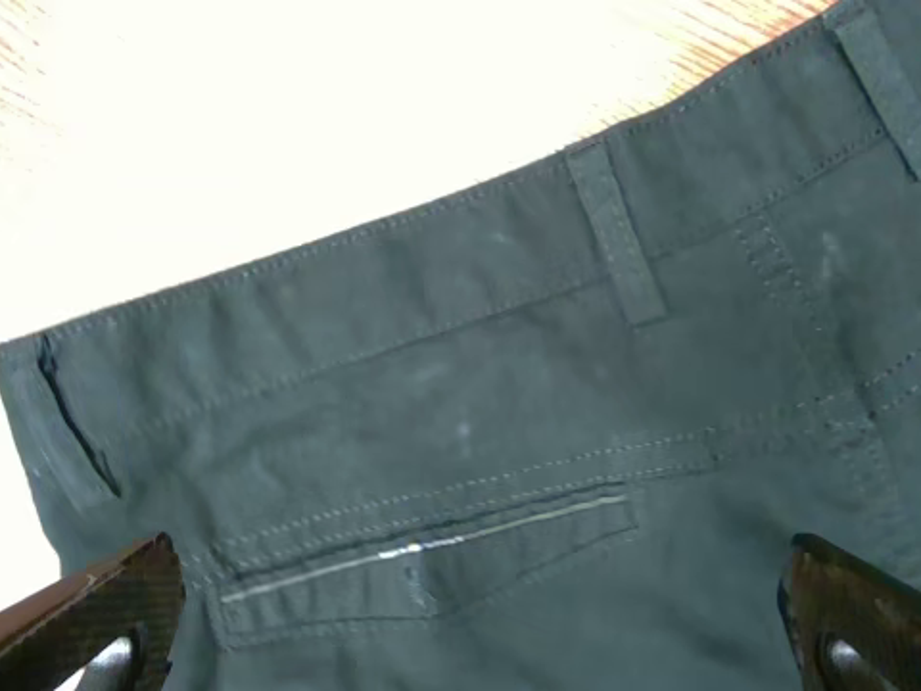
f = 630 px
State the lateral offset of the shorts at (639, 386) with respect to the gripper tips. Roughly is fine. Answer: It comes to 5 centimetres right.
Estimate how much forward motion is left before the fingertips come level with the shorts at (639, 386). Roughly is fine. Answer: Roughly 9 centimetres ahead of the tips.
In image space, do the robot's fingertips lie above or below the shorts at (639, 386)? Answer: The robot's fingertips appear below the shorts at (639, 386) in the photo.
